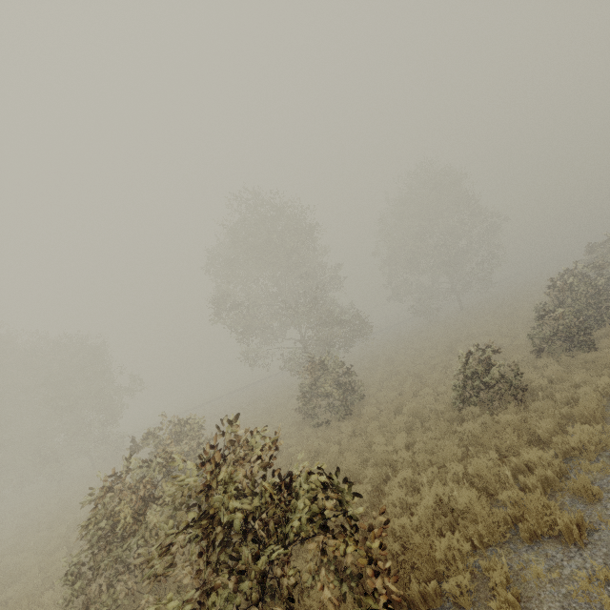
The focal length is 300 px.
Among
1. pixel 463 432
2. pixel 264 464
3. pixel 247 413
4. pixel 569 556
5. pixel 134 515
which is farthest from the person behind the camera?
pixel 247 413

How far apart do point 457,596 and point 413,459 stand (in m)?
5.16

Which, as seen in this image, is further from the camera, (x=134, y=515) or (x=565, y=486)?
(x=134, y=515)

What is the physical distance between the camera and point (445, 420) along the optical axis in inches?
401

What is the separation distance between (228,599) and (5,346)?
32033 millimetres

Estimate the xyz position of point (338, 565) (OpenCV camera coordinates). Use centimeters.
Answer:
(69, 530, 620)

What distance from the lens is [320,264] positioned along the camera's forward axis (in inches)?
1172

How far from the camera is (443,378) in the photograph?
14.9 m

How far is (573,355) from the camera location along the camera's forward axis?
11930mm

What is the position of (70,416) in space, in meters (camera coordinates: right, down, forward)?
(-19.31, 9.12, 25.06)

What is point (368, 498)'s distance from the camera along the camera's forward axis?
7895 mm

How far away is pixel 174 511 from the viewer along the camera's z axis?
18.2 ft

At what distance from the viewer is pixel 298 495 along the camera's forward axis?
4539mm

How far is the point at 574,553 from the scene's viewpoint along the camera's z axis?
4.72m

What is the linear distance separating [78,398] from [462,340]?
96.7ft

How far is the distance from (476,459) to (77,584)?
9.58 meters

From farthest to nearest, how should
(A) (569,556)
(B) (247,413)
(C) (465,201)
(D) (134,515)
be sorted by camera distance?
(C) (465,201)
(B) (247,413)
(D) (134,515)
(A) (569,556)

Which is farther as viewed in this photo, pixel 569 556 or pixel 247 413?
pixel 247 413

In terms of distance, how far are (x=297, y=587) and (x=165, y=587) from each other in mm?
4300

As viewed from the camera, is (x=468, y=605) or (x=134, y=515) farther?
(x=134, y=515)

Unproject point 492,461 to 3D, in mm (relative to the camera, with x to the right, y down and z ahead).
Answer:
(4536, 3797, 7387)

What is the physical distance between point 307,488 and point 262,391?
33300 mm
